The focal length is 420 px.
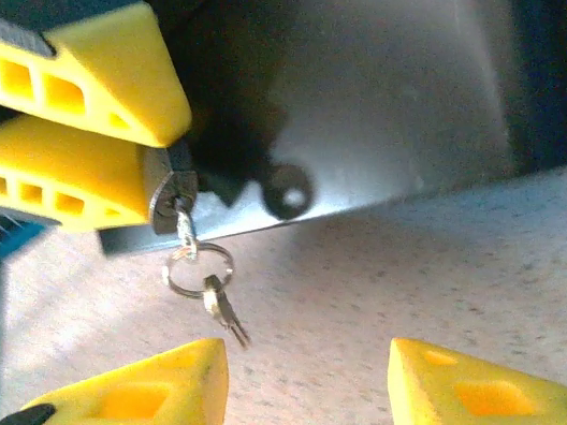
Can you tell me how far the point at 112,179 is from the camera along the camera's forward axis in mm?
134

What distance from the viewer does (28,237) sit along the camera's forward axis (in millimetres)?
593

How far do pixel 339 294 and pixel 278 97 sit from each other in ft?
0.594

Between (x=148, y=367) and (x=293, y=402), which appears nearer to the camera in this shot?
(x=148, y=367)

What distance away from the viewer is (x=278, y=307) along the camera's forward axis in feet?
0.964

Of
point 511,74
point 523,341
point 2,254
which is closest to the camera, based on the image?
point 511,74

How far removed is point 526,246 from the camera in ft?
0.781

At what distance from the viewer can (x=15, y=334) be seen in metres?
0.426

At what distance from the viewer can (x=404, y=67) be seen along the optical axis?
98 millimetres

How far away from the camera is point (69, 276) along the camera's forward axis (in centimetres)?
45.5

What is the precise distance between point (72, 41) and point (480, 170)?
10.1cm

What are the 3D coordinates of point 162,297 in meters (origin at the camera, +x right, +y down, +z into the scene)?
(-0.101, 0.072, 0.359)

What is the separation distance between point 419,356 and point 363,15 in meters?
0.079

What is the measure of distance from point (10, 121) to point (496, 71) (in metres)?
0.135

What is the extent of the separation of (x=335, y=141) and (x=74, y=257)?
44.5cm

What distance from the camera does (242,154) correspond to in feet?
0.455

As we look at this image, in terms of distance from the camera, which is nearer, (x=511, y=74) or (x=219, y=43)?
(x=511, y=74)

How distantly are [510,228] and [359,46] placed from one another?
196mm

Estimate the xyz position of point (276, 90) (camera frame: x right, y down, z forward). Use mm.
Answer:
(-2, -36, 124)

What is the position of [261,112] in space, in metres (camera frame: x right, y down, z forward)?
(-0.007, -0.031, 0.129)

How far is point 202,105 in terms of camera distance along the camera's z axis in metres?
0.143

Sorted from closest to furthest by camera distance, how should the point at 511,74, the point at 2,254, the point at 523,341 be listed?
the point at 511,74
the point at 523,341
the point at 2,254

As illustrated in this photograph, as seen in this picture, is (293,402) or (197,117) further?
(293,402)
